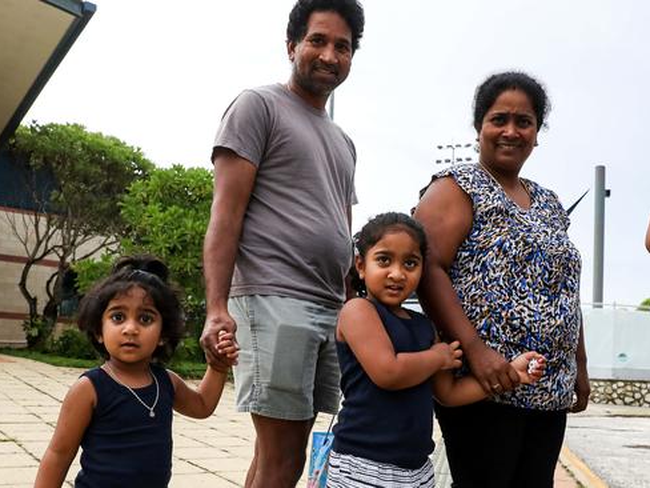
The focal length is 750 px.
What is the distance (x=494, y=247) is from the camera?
2.08m

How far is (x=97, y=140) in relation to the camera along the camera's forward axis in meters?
15.5

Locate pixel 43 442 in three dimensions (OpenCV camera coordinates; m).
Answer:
(-1.80, 1.26, 4.72)

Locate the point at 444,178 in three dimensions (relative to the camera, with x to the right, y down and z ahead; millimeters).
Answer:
(345, -191, 2182)

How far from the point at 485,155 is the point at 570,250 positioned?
0.37 m

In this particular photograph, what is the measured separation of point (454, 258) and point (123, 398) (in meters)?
1.05

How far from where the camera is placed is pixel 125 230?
15.2 meters

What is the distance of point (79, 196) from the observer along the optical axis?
50.1 ft

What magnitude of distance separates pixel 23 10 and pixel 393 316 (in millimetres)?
8332

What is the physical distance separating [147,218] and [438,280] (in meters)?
9.41

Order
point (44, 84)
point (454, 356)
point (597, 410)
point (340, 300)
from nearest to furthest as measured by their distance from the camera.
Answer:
1. point (454, 356)
2. point (340, 300)
3. point (44, 84)
4. point (597, 410)

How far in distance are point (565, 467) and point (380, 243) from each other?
166 inches

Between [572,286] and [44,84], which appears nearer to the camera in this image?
[572,286]

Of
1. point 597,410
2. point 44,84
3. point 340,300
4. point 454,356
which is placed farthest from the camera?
point 597,410

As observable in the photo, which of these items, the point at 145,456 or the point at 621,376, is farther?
the point at 621,376

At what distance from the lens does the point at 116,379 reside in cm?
222

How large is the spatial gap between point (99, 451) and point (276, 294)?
691 millimetres

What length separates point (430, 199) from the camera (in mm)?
2182

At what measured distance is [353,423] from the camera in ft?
6.81

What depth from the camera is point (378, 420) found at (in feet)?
6.71

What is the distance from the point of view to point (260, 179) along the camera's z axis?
2398 mm

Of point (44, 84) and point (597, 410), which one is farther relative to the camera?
point (597, 410)

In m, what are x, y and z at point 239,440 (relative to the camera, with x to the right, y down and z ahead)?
(-0.65, 1.48, 5.61)
